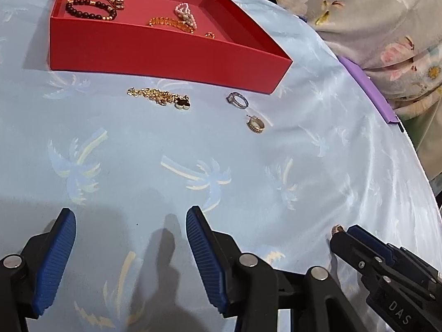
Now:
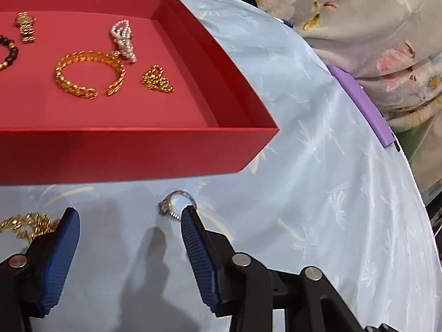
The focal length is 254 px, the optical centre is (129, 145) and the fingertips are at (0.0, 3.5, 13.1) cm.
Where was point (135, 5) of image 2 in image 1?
out of view
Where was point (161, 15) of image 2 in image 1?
[207, 4]
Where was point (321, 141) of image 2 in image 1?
[327, 97]
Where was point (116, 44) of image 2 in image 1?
[181, 17]
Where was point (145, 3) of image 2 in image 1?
out of view
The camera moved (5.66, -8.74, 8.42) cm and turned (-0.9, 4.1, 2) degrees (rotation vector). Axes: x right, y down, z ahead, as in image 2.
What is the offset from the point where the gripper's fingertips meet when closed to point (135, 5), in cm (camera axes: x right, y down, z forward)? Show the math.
Same point in image 1: out of view, so can't triangulate
Depth by eye ≈ 28.6 cm
Right of the camera ≈ 0.8 cm
Down from the camera ≈ -17.7 cm
Offset = (right, down, depth) − fingertips = (0.8, -17.7, 28.6) − (0.0, 3.5, 13.1) = (0.8, -21.2, 15.5) cm
Between the fingers? no
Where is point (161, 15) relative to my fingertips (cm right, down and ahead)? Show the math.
Same point in image 1: (207, 4)
Lens distortion: too large to triangulate
Depth by eye ≈ 29.5 cm
Right of the camera ≈ 4.2 cm
Down from the camera ≈ -16.7 cm
Offset = (right, down, depth) − fingertips = (4.2, -16.7, 29.5) − (0.0, 3.5, 13.1) = (4.2, -20.2, 16.4) cm
Between the fingers? no
